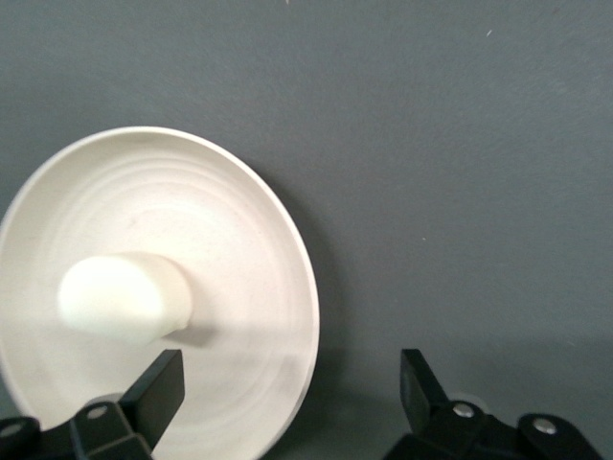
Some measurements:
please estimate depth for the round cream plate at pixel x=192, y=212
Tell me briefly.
8.3 inches or so.
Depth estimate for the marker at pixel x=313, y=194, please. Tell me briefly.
I can't see the marker here.
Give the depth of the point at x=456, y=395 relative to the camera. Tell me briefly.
It's about 7.8 inches away.
